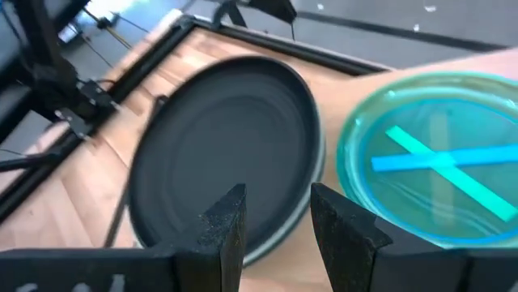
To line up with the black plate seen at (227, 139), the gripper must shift left.
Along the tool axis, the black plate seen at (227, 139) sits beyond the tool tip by 14.0 cm.
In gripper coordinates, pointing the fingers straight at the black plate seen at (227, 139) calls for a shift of 4.0 cm left and 2.4 cm down.
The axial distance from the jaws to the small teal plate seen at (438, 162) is 9.1 cm.
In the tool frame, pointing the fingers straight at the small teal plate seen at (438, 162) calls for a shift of 12.9 cm right and 2.6 cm down.
